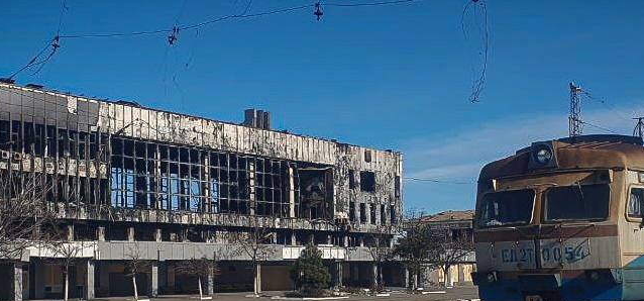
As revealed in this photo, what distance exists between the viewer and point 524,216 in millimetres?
16007

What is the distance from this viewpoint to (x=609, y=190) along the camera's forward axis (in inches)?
593

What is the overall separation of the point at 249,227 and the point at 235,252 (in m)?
8.20

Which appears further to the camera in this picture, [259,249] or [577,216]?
[259,249]

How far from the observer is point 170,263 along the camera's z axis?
70257 mm

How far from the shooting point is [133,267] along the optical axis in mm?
58764

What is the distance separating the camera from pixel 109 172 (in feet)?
216

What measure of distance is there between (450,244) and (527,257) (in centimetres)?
5743

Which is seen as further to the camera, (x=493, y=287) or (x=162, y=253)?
(x=162, y=253)

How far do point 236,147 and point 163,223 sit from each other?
9.66 m

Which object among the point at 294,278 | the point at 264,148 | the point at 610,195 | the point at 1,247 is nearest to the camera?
the point at 610,195

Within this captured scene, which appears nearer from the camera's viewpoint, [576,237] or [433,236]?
[576,237]

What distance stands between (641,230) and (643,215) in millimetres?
257

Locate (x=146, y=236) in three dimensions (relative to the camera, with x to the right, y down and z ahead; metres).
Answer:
(-12.65, 6.27, 68.92)

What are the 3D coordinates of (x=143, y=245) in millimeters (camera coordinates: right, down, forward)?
(-11916, 6418, 63830)

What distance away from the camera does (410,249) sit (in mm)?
65888

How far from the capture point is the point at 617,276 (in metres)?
14.6

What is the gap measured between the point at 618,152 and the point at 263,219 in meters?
61.9

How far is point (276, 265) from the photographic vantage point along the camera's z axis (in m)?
78.1

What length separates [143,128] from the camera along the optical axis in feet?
224

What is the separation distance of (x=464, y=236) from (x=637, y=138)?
61.2m

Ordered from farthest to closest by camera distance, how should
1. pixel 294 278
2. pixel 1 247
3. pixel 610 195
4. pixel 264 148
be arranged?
pixel 264 148 > pixel 294 278 > pixel 1 247 > pixel 610 195

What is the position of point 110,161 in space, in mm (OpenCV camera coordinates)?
(-14591, 744, 66003)
